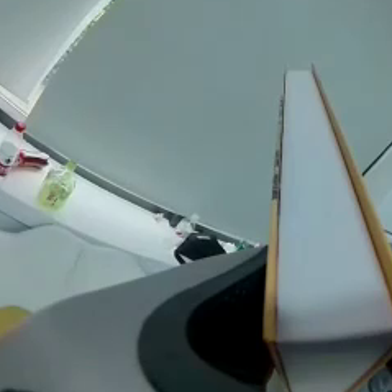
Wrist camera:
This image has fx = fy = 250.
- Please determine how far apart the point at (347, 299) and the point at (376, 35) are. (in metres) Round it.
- I get 1.29 metres.
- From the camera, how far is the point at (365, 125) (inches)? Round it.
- The point at (365, 125) sits about 44 inches away.
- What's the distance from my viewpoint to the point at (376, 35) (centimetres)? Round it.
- Depth: 77 centimetres.
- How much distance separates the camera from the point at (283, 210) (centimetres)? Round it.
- It's roughly 9 centimetres from the lens.
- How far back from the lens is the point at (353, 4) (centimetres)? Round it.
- It's about 68 centimetres away.
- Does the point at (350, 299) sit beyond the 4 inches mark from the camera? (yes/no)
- No.
